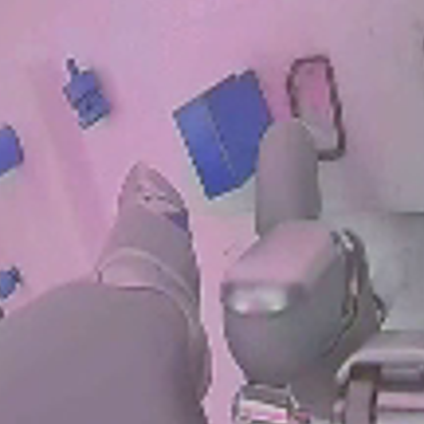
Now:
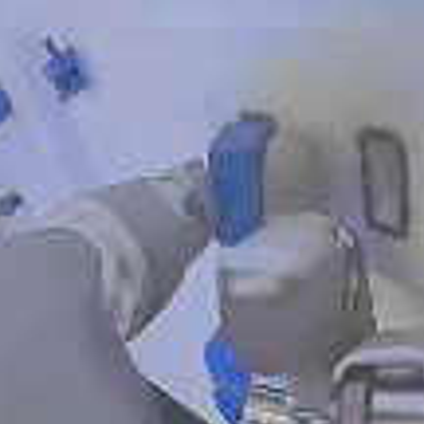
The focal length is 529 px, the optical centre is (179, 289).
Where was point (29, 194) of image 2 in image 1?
[29, 261]
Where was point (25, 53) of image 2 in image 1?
[42, 79]
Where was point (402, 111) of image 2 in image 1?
out of view
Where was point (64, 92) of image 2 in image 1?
[85, 115]
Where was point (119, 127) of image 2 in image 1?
[142, 151]
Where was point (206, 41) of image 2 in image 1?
[251, 3]
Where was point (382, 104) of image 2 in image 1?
out of view
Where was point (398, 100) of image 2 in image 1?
out of view
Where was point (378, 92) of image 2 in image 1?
out of view
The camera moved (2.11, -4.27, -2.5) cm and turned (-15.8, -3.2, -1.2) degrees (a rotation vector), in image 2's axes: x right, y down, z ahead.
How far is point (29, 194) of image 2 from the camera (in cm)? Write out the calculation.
Match in image 1: (29, 261)
Lens distortion: too large to triangulate
Estimated depth ≈ 29.0 cm
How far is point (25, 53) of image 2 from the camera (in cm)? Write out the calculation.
Match in image 1: (42, 79)
Lens distortion: too large to triangulate
Estimated depth ≈ 20.7 cm
